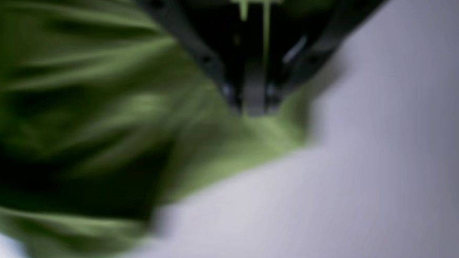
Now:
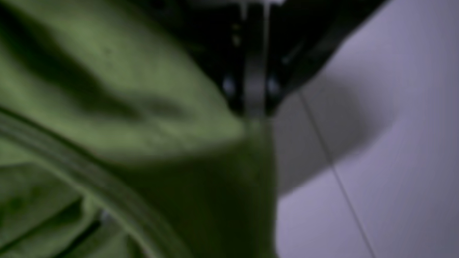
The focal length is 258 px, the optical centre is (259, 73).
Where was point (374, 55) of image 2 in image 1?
[455, 23]
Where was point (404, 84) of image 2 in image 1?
out of view
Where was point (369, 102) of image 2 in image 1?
[449, 61]
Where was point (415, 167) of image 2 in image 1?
out of view
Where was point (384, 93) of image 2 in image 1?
out of view
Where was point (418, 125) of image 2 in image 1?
out of view
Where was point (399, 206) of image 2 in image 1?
out of view
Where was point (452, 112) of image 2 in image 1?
out of view
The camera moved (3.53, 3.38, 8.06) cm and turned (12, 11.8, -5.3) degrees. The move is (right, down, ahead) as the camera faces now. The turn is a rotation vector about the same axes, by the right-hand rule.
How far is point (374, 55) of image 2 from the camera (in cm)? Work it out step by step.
Same point in image 1: (455, 23)
Lens distortion: too large to triangulate
Depth ~ 17.2 cm
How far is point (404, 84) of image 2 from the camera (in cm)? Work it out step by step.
Same point in image 1: out of view, so can't triangulate
Depth ~ 17.9 cm
